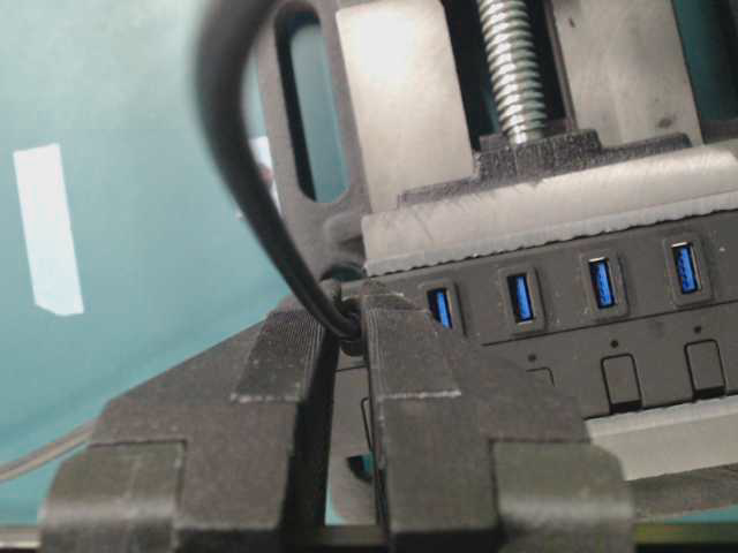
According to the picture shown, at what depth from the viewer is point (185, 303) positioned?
26.3 cm

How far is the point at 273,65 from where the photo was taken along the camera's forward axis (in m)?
0.257

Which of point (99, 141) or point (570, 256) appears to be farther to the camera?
point (99, 141)

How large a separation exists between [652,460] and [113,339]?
18.0 cm

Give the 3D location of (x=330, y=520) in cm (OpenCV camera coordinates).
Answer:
(-1.2, 7.8, 25.0)

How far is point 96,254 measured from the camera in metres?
0.268

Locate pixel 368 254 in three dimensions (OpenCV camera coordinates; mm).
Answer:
(1, -9, 201)

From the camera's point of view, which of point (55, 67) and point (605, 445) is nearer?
point (605, 445)

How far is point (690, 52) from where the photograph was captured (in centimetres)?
24.6

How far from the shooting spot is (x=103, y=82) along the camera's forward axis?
27.1 centimetres

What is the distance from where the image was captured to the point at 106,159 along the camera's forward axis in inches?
10.60

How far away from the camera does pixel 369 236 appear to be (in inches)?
7.90

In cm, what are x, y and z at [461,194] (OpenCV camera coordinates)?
(2.6, -2.5, 20.0)

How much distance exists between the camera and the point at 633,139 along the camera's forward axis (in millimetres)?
218

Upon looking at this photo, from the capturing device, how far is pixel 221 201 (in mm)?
263

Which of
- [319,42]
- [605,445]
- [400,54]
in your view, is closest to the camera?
[605,445]

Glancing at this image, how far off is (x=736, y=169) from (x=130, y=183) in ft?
0.637

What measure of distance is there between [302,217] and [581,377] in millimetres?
107

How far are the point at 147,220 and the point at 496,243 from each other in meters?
0.132

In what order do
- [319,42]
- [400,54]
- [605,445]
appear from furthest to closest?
[319,42] > [400,54] > [605,445]

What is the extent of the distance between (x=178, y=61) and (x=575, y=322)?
168mm

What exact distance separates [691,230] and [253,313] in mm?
142
